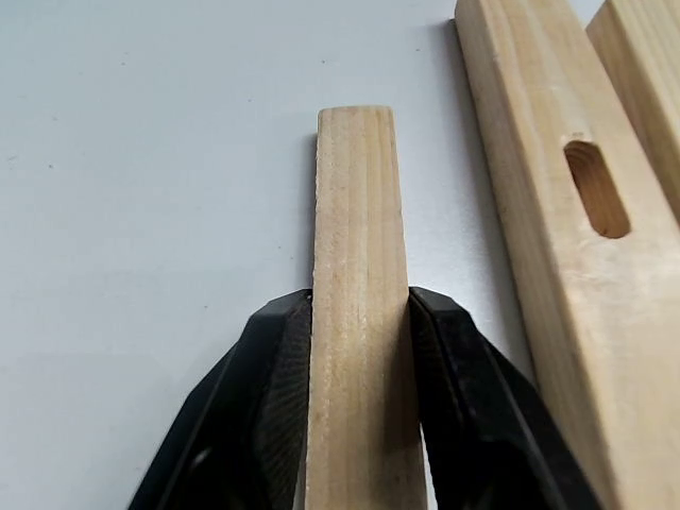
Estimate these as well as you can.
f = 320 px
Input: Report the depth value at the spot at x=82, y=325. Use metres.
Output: 0.090 m.
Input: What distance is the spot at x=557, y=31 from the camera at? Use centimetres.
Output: 10.8 cm.
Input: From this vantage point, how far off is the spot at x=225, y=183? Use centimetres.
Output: 10.7 cm.
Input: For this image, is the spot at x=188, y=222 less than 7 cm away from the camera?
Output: No.
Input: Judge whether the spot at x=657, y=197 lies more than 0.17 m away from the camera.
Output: No.
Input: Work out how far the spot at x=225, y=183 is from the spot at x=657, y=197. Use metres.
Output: 0.125 m.
